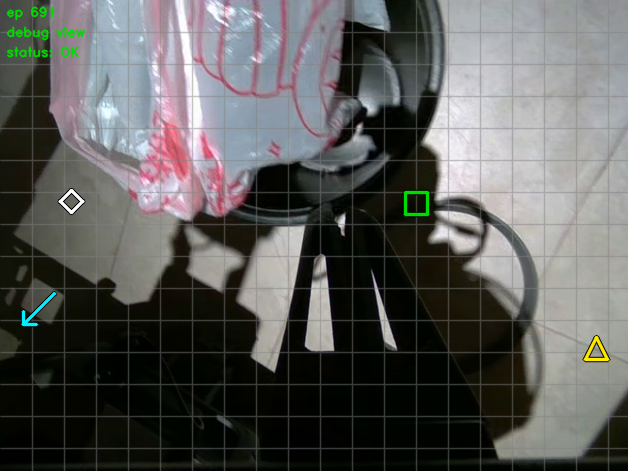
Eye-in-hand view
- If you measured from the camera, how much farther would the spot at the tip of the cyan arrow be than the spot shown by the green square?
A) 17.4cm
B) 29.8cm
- A)
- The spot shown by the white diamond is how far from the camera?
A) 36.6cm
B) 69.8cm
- B)
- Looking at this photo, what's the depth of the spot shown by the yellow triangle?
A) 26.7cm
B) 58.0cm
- B)
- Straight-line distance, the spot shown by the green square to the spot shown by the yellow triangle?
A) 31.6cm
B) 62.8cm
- A)
